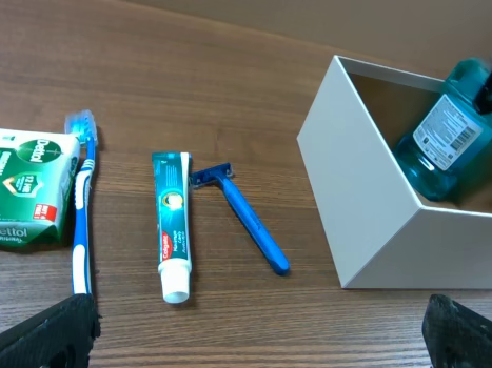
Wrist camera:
the toothpaste tube at (171,163) horizontal side vs hand: Left
the toothpaste tube at (171,163) ahead of fingertips along the gripper's pointing direction: 7.8 inches
